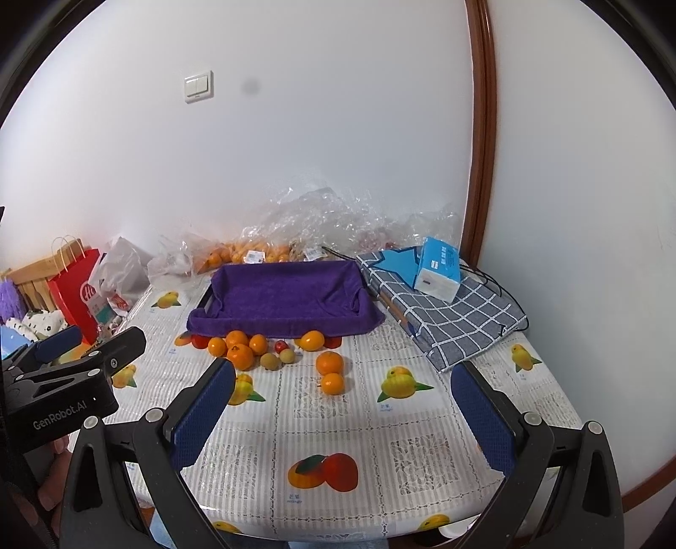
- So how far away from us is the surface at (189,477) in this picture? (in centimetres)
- approx. 21.9cm
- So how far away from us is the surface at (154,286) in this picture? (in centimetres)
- approx. 57.6cm
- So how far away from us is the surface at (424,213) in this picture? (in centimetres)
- approx. 73.4cm
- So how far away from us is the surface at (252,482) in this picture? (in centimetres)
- approx. 23.2cm
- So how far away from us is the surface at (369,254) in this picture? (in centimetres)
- approx. 58.9cm
